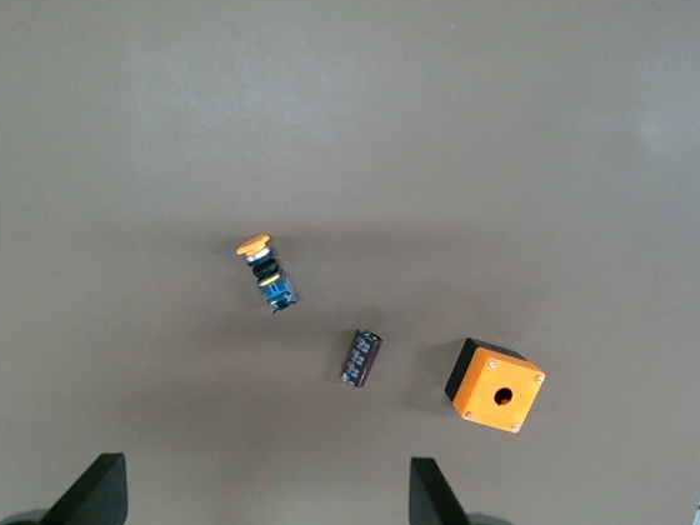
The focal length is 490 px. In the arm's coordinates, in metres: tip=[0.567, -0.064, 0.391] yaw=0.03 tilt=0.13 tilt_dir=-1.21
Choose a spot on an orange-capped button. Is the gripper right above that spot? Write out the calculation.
Orange-capped button: at (269, 275)
Where the gripper would land: (275, 268)
Error right in the image ≈ -0.007 m
Error up in the image ≈ -0.007 m
Image right, in the arm's axes = (cos(yaw), sin(yaw)) = (cos(0.03), sin(0.03)) = (1.000, 0.030)
Image up, in the arm's axes = (-sin(yaw), cos(yaw)) = (-0.030, 1.000)
Move = error right * image right + error up * image up = -0.007 * (1.000, 0.030) + (-0.007) * (-0.030, 1.000) = (-0.007, -0.007) m
Goal = tip + move = (0.567, -0.064) + (-0.007, -0.007) = (0.560, -0.071) m
Length of the move = sqrt((-0.007)^2 + (-0.007)^2) = 0.010 m
Lined up (within 0.02 m)? 0.010 < 0.02, so yes
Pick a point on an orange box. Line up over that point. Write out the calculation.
Orange box: at (495, 385)
Where the gripper would land: (275, 268)
Error right in the image ≈ 0.236 m
Error up in the image ≈ -0.130 m
Image right, in the arm's axes = (cos(yaw), sin(yaw)) = (cos(0.03), sin(0.03)) = (1.000, 0.030)
Image up, in the arm's axes = (-sin(yaw), cos(yaw)) = (-0.030, 1.000)
Move = error right * image right + error up * image up = 0.236 * (1.000, 0.030) + (-0.130) * (-0.030, 1.000) = (0.240, -0.123) m
Goal = tip + move = (0.567, -0.064) + (0.240, -0.123) = (0.807, -0.187) m
Length of the move = sqrt(0.240^2 + (-0.123)^2) = 0.270 m
Already lined up (within 0.02 m)? 0.270 >= 0.02, so no
